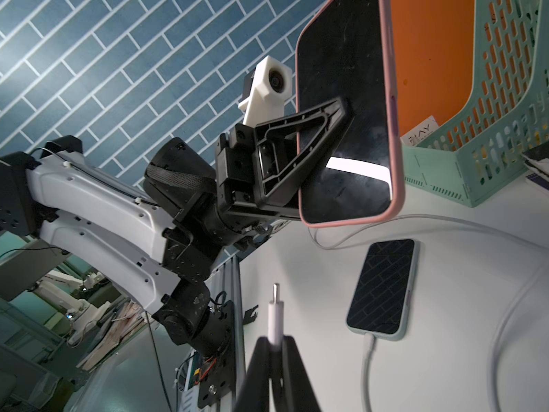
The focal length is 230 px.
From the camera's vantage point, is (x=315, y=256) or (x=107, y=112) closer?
(x=315, y=256)

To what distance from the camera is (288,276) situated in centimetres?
47.5

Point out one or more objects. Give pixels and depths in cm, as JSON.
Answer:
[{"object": "held phone", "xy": [365, 130], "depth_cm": 13.5}]

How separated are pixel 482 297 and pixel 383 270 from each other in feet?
0.361

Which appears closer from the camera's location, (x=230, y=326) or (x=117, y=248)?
(x=117, y=248)

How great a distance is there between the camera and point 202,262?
0.866ft

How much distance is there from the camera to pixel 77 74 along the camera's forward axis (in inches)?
21.07

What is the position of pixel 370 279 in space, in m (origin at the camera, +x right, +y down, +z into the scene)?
(0.140, 0.101, 0.340)

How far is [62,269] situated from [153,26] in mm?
1039

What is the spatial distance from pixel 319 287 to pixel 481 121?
36.4 cm

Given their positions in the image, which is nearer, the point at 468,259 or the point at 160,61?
the point at 468,259

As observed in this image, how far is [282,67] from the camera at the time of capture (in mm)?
215

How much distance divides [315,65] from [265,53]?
0.506 m

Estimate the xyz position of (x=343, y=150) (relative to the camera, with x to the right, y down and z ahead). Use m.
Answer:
(0.043, -0.032, 0.146)

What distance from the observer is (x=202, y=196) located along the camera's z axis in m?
0.238

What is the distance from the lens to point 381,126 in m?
0.128

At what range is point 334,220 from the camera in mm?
148

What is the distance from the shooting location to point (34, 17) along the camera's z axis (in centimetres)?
49.5
